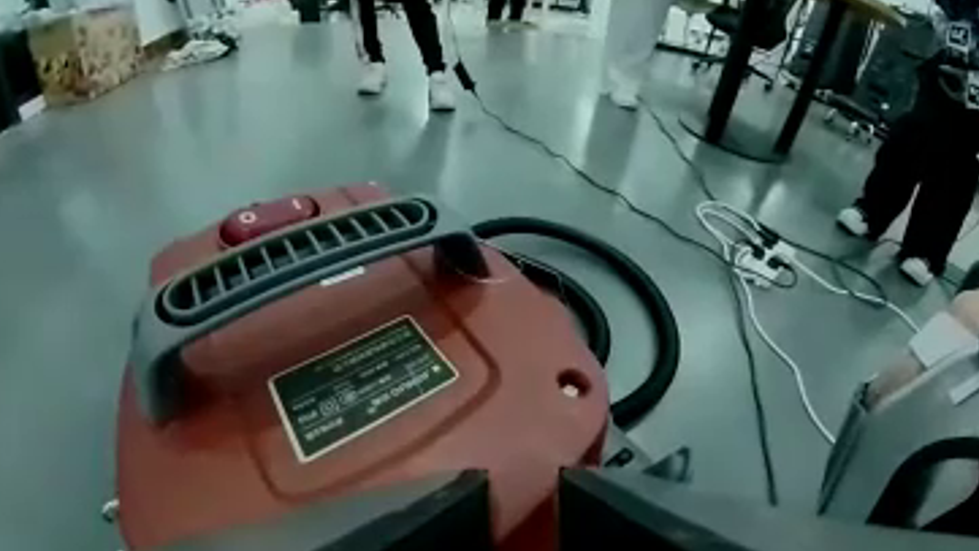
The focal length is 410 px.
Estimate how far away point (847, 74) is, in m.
3.24
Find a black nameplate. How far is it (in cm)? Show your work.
Pixel: (367, 386)
Edges: (282, 424), (435, 348)
Size in the image = sqrt((435 - 282)**2 + (424 - 348)**2) = 171 px
Actual size ~ 6.2 cm
Distance = focal length * actual size / size in the image = 410 * 6.2 / 171 = 14.9 cm
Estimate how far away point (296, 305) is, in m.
0.17
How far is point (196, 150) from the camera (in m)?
1.18
